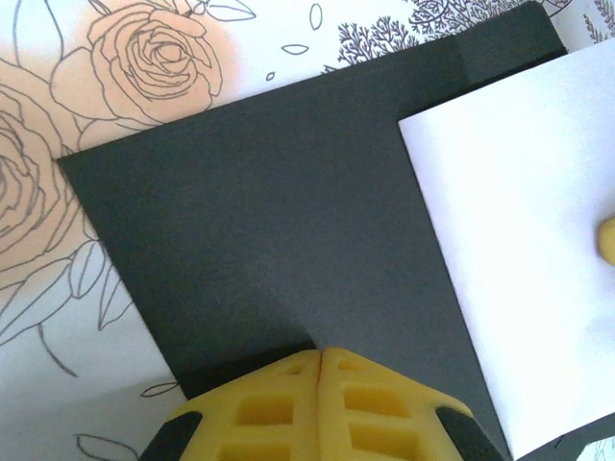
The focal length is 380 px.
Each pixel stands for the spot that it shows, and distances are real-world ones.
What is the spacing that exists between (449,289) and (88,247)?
99mm

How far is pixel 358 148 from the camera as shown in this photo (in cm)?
10.3

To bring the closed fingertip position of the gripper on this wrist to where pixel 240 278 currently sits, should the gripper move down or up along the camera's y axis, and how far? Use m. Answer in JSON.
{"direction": "up", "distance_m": 0.024}

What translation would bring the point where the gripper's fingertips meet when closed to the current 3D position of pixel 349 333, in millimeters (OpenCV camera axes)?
(8, -7, 6)

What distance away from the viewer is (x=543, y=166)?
12.4 cm

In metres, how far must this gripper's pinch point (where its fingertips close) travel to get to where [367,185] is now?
0.050

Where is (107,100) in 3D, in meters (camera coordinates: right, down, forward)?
(-0.041, -0.026, 0.075)

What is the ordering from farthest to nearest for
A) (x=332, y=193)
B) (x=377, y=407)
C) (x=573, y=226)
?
(x=573, y=226)
(x=332, y=193)
(x=377, y=407)

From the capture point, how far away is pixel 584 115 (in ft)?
0.398

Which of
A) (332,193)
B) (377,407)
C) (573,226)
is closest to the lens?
(377,407)

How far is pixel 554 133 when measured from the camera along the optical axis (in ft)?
0.401

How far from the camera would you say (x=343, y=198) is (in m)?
0.100

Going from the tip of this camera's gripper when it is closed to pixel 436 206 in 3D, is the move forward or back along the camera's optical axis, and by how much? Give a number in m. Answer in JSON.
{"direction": "forward", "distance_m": 0.021}

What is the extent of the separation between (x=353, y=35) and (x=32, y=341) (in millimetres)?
106

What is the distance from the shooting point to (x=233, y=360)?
0.277ft

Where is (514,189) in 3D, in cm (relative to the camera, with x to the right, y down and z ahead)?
(6.7, -1.4, 12.2)

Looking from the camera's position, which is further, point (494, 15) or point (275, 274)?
point (494, 15)

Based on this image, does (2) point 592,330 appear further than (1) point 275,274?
Yes

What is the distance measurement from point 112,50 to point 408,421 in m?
0.089

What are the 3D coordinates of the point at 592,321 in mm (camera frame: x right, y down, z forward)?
(101, 32, 132)

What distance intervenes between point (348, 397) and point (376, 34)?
99mm

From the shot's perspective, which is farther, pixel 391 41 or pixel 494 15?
pixel 494 15

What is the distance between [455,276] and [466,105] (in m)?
0.053

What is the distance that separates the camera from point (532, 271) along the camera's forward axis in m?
0.128

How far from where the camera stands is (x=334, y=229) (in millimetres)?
98

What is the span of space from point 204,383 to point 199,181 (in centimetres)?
4.4

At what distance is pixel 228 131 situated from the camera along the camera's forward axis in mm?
86
